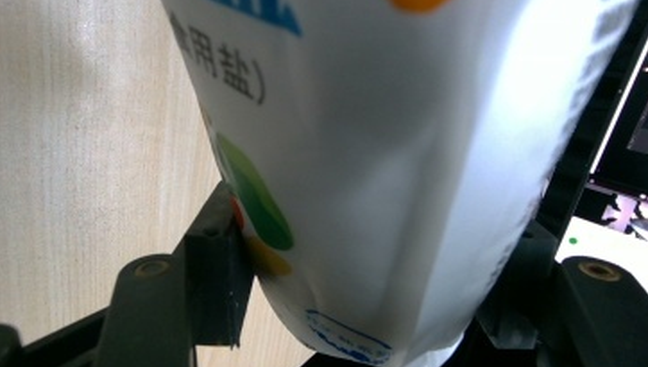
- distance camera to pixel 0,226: 14.4cm
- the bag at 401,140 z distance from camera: 4.6cm
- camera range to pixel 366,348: 7.8cm
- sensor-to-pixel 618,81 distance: 132.8cm
